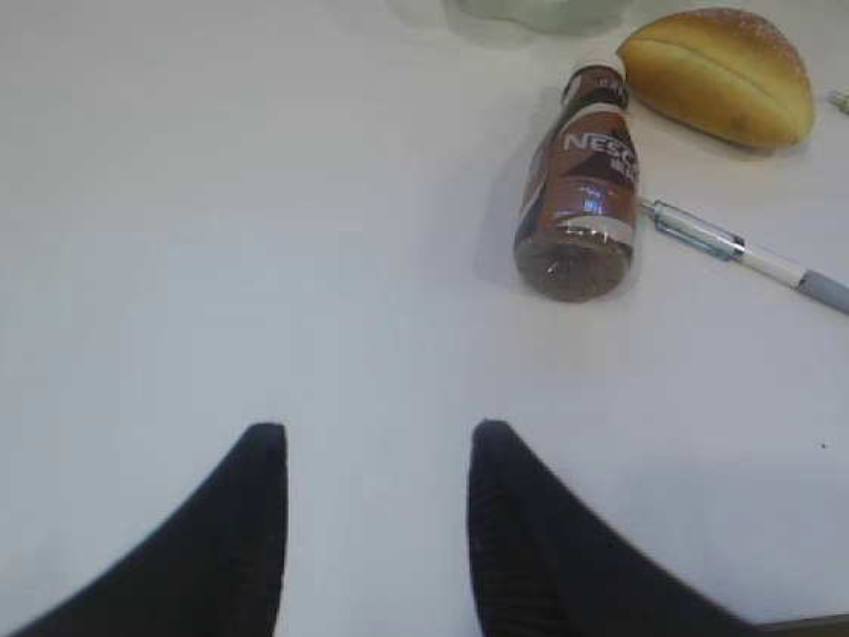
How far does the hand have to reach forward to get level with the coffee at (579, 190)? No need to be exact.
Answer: 10 inches
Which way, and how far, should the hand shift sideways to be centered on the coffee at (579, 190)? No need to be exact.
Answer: 4 inches right
